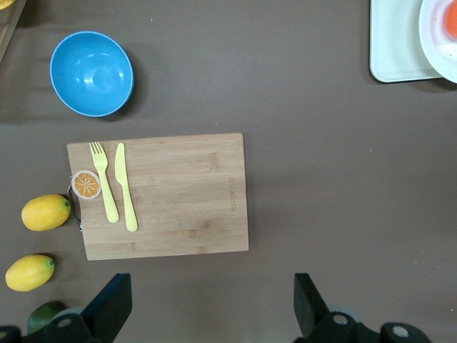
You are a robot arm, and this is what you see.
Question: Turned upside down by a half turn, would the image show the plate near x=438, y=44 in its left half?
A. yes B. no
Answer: A

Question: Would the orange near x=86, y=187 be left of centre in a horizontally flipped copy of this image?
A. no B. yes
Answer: A

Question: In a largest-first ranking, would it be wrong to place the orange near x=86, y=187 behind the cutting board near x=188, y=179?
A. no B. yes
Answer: A

